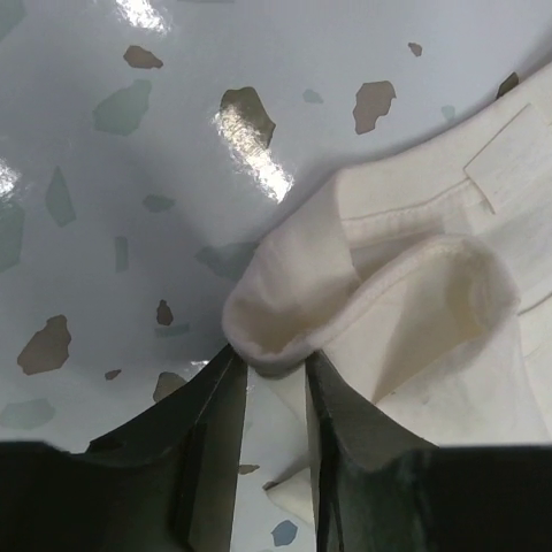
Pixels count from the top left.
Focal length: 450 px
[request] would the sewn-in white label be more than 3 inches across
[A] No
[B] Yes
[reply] A
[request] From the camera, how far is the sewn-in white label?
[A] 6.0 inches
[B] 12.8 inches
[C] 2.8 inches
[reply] A
